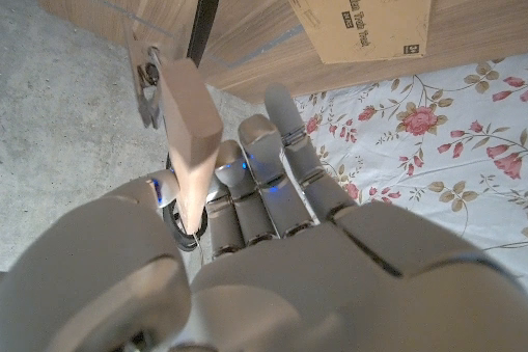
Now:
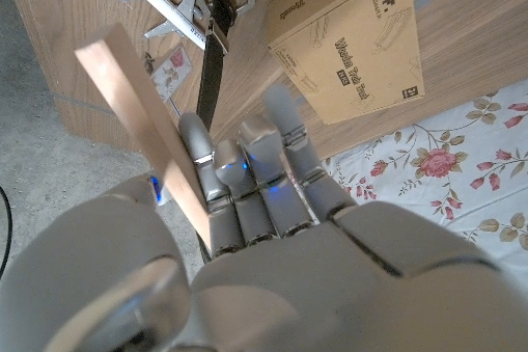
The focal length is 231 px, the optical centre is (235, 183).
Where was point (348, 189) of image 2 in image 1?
[333, 129]
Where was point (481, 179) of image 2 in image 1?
[449, 145]
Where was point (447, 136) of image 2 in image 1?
[439, 96]
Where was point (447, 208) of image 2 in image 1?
[411, 165]
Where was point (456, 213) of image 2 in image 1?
[416, 171]
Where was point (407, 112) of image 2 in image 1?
[411, 62]
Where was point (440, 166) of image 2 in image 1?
[420, 125]
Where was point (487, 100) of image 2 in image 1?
[490, 66]
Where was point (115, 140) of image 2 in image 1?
[100, 29]
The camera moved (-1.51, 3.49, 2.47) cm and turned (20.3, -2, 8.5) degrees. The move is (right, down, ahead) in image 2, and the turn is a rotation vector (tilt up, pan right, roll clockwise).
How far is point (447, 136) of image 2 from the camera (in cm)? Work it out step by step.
Match in image 1: (439, 96)
Lens distortion: small, but non-square pixels can throw off triangulation
Depth ~ 46.7 cm
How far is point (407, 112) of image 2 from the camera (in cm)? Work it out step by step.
Match in image 1: (411, 62)
Lens distortion: small, but non-square pixels can throw off triangulation
Depth ~ 48.5 cm
